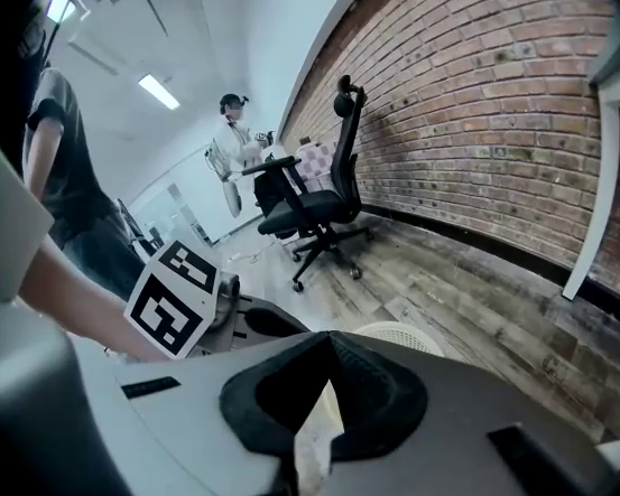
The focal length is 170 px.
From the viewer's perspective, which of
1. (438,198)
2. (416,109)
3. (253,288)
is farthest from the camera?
(253,288)

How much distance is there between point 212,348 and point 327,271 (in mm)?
1001

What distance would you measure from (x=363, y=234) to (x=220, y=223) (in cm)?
354.0

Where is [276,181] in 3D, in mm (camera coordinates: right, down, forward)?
(-157, -300, 738)

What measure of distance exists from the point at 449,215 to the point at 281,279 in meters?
1.195

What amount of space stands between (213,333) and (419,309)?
71.5cm

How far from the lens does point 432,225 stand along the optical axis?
88.6 cm

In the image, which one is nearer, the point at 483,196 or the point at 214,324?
the point at 214,324

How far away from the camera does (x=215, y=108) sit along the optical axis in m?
2.759

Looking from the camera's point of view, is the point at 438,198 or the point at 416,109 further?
the point at 438,198

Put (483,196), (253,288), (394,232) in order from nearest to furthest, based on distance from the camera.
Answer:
1. (483,196)
2. (394,232)
3. (253,288)

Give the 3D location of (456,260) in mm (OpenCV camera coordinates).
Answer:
(720, 64, 649)

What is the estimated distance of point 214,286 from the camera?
13.9 centimetres

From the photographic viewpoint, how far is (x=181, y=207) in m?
3.487

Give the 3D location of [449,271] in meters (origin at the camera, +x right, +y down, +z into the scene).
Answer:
(0.649, 0.115, 0.632)

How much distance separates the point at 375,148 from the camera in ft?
3.327

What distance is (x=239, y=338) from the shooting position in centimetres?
14.1

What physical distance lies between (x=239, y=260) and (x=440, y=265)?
2.135 meters

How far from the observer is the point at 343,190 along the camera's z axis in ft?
2.689

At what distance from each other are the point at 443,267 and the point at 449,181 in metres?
0.430

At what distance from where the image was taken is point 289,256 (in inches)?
60.97

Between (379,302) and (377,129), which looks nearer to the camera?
(379,302)

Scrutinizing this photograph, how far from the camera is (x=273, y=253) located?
1.810 meters
